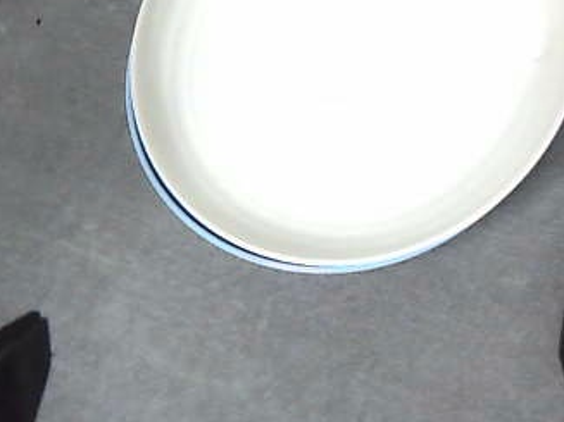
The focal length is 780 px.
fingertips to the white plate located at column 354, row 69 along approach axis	24.9 cm
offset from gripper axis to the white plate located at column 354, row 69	Right 2.3 cm, down 2.5 cm
